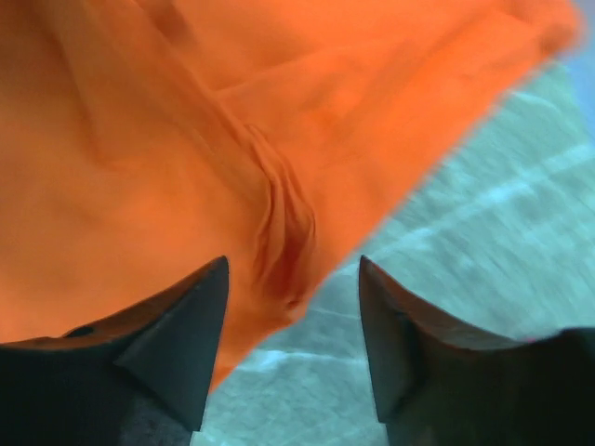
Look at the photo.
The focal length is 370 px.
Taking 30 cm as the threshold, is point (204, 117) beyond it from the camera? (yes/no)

No.

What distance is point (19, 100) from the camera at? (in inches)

The depth is 6.0 in.

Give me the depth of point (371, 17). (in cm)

It's 18.1 cm away.

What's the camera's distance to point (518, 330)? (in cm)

That's 27.8 cm.

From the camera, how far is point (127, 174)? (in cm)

About 16.8 cm.

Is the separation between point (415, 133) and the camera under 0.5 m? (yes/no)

Yes.

